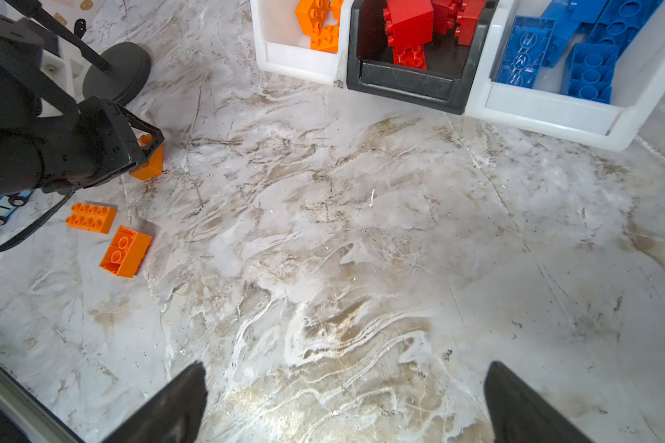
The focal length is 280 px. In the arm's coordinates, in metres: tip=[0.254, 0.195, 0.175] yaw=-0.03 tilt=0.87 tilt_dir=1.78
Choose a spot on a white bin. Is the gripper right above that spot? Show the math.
White bin: at (293, 58)
Where the gripper would land: (394, 352)
Offset right in the picture ≈ -0.087 m
Offset up in the picture ≈ 0.281 m
Picture right, in the arm's axes = (cos(yaw), sin(yaw)) = (cos(-0.03), sin(-0.03)) = (1.000, -0.030)
Picture up, in the arm's axes = (-sin(yaw), cos(yaw)) = (0.030, 1.000)
Move = offset right · picture right + offset up · picture up = -0.087 · (1.000, -0.030) + 0.281 · (0.030, 1.000) = (-0.079, 0.284) m
New position = tip + move = (0.254, 0.195) + (-0.079, 0.284) = (0.175, 0.479) m
Length of the move = √((-0.079)² + 0.284²) = 0.295 m
Lined up (within 0.02 m)? 0.295 ≥ 0.02, so no
